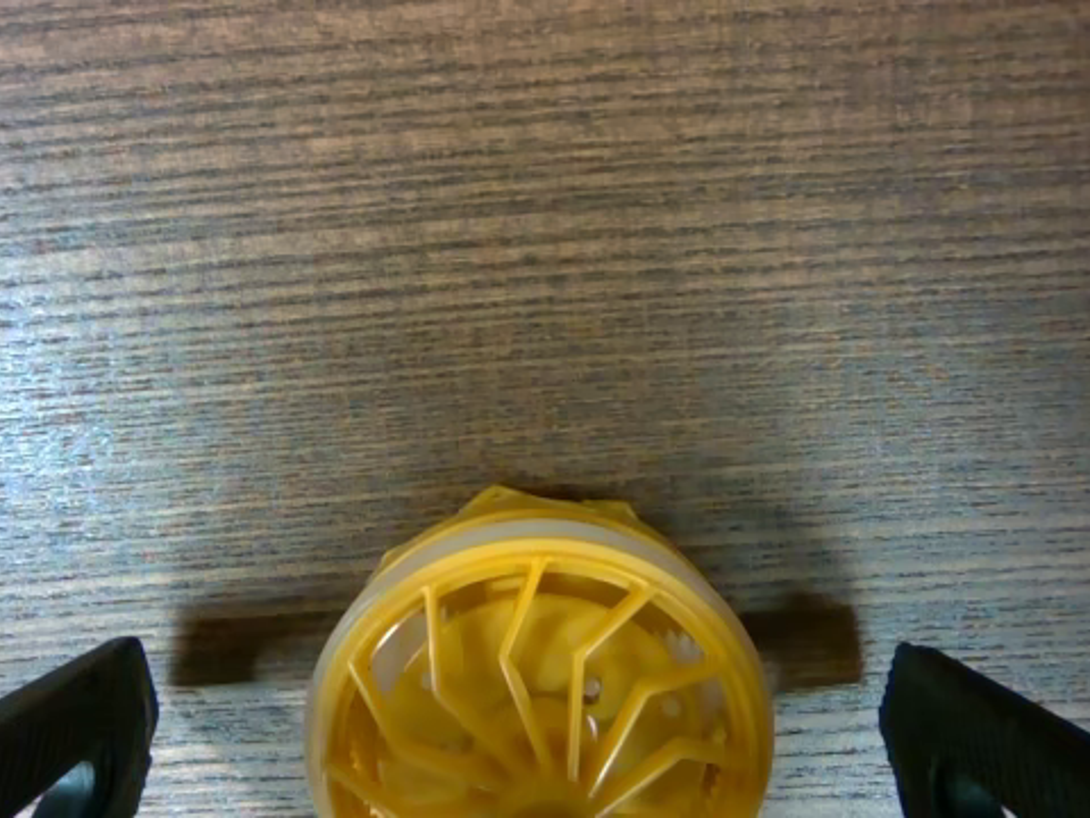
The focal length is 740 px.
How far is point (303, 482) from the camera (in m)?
0.102
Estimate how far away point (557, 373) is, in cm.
10.0
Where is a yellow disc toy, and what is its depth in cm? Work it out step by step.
Pixel: (539, 689)
Endpoints: (323, 652), (755, 652)
Apparent span = 755 - 323 = 432 px
Physical span: about 4.8 cm
Depth = focal length * physical span / apparent span = 740 * 4.8 / 432 = 8.2 cm
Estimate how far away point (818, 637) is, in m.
0.104
